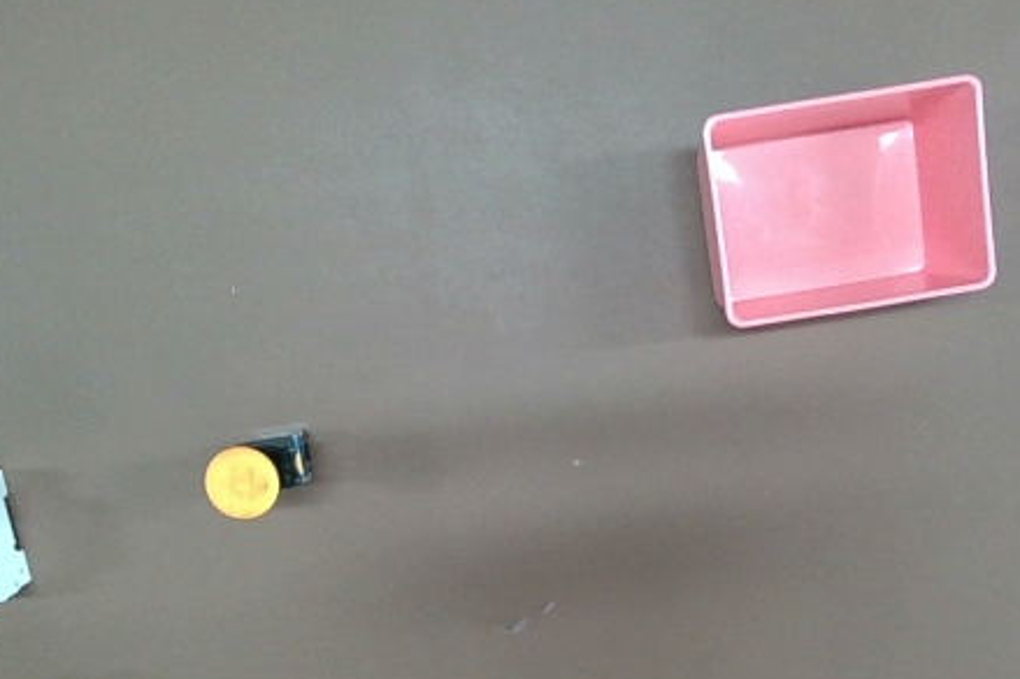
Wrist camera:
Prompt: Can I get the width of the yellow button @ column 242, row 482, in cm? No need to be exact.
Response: 4 cm, roughly.

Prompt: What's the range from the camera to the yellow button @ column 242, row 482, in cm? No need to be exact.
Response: About 48 cm from the camera.

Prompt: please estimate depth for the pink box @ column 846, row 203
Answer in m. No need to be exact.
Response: It's 0.53 m away.

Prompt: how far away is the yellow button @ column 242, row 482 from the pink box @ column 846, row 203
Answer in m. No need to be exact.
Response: I'd say 0.38 m.

